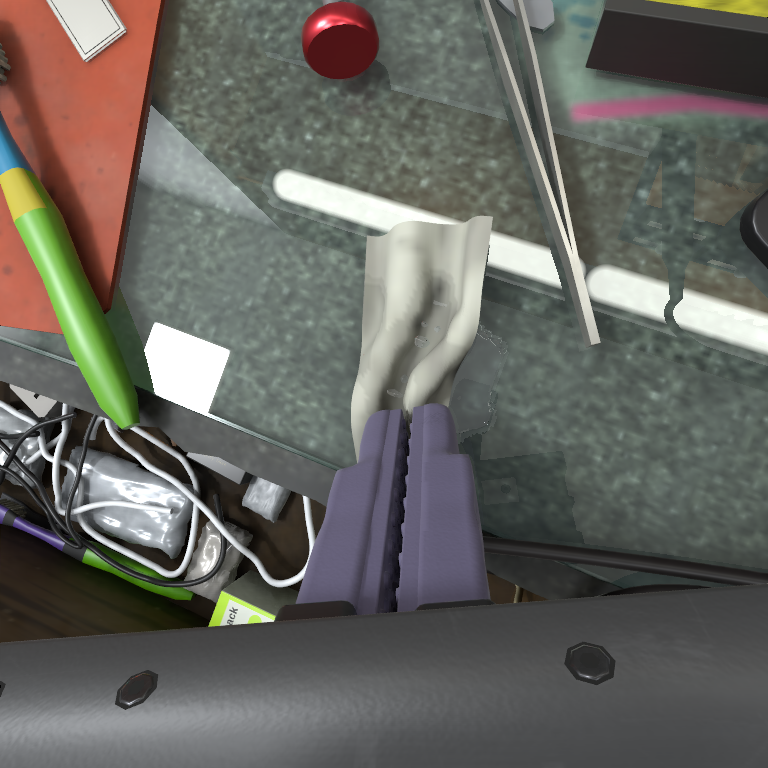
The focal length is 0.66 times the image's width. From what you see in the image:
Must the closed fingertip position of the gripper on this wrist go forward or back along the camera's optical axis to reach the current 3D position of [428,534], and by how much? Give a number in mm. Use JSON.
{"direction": "back", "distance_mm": 58}

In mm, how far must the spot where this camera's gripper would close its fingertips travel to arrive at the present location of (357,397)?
20

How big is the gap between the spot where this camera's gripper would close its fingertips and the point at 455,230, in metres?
0.062

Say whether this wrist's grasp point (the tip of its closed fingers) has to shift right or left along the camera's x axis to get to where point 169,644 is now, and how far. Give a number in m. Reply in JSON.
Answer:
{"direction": "left", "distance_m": 0.036}

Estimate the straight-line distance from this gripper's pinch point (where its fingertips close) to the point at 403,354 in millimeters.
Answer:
25

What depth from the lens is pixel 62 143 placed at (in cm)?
18.1

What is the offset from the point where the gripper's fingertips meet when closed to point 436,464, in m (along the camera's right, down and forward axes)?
(0.003, 0.002, -0.036)

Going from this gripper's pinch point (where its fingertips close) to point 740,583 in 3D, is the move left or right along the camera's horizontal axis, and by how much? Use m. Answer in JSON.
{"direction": "right", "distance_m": 0.085}

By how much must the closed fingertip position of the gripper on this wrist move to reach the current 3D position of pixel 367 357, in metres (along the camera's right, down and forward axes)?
(-0.013, -0.023, 0.002)

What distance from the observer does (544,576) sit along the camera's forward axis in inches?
6.07

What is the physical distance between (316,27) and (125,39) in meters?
0.079

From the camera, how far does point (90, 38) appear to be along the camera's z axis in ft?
0.590

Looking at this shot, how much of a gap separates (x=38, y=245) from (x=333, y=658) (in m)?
0.166

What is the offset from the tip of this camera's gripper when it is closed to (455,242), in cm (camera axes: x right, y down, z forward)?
(1.3, -5.7, 0.2)

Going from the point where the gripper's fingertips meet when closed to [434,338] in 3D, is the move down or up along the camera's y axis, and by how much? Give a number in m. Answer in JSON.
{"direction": "up", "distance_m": 0.029}

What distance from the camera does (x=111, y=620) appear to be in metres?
0.301

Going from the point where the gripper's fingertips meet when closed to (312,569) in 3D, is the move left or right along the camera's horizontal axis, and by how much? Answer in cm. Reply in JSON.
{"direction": "left", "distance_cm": 2.1}

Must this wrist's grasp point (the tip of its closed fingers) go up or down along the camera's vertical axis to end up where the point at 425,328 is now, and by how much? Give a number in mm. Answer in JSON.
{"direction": "up", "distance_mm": 32}

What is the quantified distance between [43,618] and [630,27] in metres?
0.361

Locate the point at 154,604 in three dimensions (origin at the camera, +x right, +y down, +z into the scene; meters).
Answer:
(-0.146, 0.140, 0.332)
